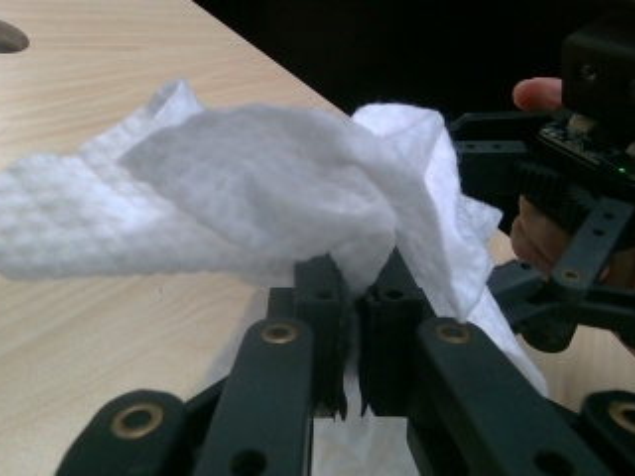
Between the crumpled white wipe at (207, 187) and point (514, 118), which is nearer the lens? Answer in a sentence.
Comparing point (514, 118) with the crumpled white wipe at (207, 187), the nearer to the camera is the crumpled white wipe at (207, 187).

